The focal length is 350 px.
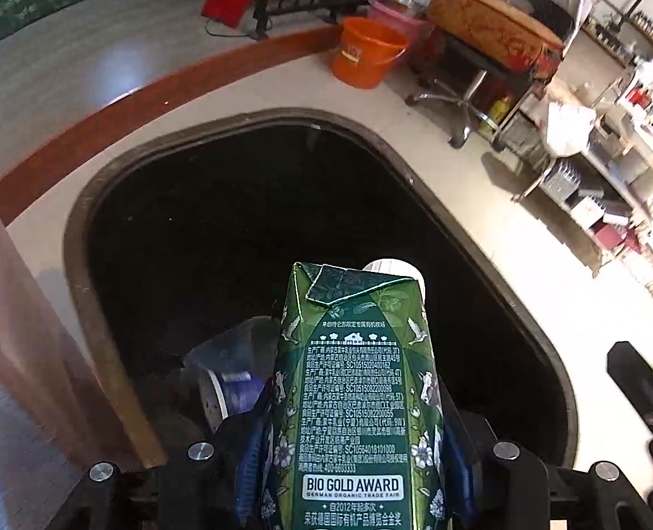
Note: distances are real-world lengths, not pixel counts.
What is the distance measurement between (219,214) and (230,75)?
116.3 centimetres

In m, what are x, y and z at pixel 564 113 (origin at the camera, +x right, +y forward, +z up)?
(0.794, 0.933, 0.547)

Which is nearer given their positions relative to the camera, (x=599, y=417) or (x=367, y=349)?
(x=367, y=349)

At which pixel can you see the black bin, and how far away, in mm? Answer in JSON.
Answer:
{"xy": [84, 265], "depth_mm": 125}

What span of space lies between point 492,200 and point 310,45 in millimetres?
1033

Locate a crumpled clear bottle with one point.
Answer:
(233, 363)

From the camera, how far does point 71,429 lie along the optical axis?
0.304 feet

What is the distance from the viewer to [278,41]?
1206 millimetres

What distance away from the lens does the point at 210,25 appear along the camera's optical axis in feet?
3.811

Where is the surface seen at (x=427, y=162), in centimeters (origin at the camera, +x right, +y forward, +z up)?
(35.8, 120.5, 37.5)

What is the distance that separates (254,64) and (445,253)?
1315 millimetres

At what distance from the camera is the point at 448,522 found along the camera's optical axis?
0.062 meters

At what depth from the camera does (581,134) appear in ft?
3.017

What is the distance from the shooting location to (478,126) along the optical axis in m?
1.477

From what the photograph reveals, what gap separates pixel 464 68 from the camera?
56.02 inches

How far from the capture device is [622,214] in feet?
3.241

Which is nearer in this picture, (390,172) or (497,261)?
(390,172)

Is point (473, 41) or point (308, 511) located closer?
point (308, 511)

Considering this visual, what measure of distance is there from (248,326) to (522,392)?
31.6 cm
